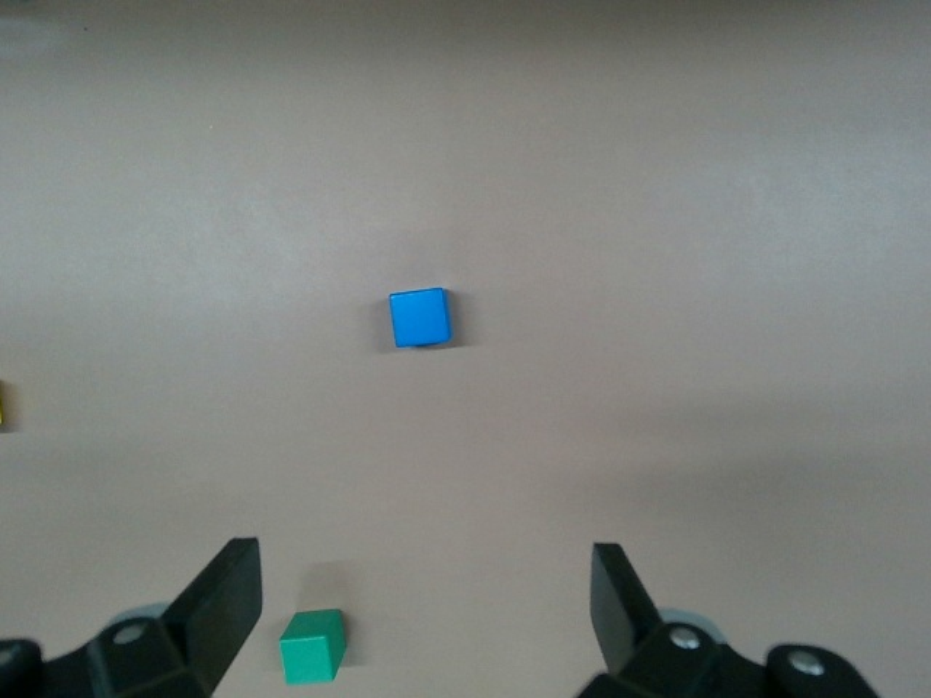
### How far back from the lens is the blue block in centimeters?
That's 51.4 cm.

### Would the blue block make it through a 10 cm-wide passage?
Yes

